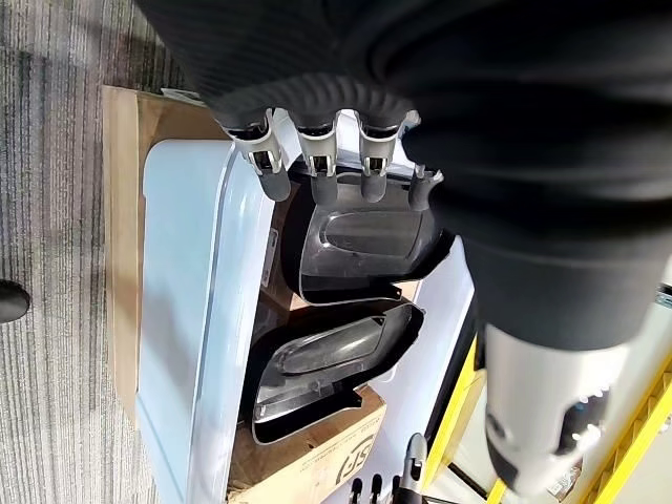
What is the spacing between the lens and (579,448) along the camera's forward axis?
67 mm

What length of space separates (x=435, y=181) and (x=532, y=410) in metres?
0.11

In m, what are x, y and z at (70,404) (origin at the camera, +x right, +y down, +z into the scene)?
(-0.477, 0.235, 0.573)

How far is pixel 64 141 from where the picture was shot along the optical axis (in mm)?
442

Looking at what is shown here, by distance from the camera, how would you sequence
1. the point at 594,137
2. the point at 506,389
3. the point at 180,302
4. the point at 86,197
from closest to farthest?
the point at 594,137 < the point at 506,389 < the point at 180,302 < the point at 86,197

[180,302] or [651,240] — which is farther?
[180,302]

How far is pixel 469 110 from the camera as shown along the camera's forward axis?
52mm

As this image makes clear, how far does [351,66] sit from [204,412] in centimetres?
18.8

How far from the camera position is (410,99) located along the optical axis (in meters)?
0.06

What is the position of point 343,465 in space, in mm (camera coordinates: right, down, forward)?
(1, 267, 449)

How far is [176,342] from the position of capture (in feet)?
1.04

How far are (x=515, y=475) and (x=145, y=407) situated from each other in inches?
18.00

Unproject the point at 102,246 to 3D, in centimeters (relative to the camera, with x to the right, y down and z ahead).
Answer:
(-37.7, -3.9, 51.5)

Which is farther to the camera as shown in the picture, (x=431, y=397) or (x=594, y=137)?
(x=431, y=397)

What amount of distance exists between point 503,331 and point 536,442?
26 millimetres

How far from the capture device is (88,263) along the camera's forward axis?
51.3 centimetres

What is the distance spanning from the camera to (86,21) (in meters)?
0.41

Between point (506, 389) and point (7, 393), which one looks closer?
point (506, 389)

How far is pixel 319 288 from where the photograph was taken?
0.32 meters

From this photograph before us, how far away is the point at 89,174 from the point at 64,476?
567 millimetres

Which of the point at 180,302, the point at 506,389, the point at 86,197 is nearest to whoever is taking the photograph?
the point at 506,389

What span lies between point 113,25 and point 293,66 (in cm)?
54.0

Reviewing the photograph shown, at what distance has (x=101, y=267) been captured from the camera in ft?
1.72
